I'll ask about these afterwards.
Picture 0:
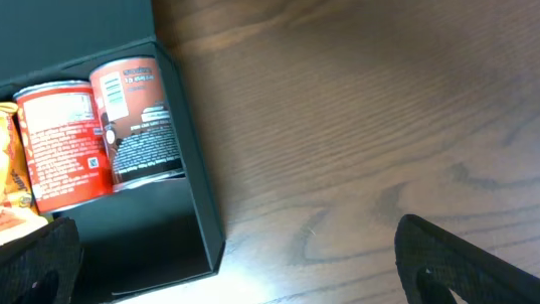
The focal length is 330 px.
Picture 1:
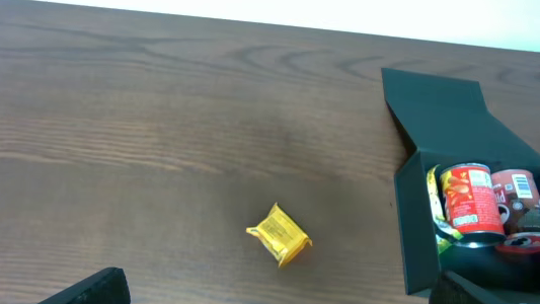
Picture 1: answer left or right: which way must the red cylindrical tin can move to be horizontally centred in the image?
Left
